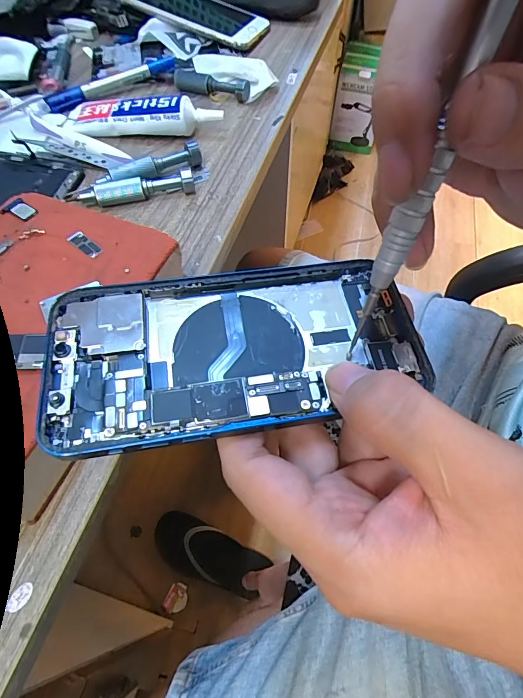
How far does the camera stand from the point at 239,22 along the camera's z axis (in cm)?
47.1

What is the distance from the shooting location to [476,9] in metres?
0.094

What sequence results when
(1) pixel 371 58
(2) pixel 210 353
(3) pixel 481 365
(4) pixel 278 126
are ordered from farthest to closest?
1. (1) pixel 371 58
2. (3) pixel 481 365
3. (4) pixel 278 126
4. (2) pixel 210 353

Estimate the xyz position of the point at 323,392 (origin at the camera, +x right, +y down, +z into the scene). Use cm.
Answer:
(2.4, 1.7, 15.0)

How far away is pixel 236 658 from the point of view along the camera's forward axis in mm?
329

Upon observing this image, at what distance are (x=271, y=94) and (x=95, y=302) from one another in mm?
313

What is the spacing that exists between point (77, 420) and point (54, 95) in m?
0.361

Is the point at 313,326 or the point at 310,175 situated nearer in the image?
the point at 313,326

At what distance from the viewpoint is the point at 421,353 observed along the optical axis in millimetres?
156

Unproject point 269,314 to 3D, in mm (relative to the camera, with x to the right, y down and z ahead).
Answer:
(3, -15, 169)

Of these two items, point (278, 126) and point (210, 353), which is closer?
point (210, 353)

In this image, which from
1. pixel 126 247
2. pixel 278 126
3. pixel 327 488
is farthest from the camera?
pixel 278 126

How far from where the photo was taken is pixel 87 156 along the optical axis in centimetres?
31.8

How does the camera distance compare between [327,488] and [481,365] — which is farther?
[481,365]

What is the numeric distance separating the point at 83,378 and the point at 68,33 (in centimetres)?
48.2

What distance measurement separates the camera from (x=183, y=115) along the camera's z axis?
0.319 m

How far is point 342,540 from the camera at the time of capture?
0.115 meters

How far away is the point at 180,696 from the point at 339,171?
4.741 ft

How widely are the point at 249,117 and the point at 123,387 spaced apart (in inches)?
12.31

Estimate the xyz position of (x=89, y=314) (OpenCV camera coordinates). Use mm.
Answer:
(-71, -14, 160)

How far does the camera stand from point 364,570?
0.111 m

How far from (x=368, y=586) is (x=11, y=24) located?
595 millimetres

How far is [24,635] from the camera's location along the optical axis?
162mm
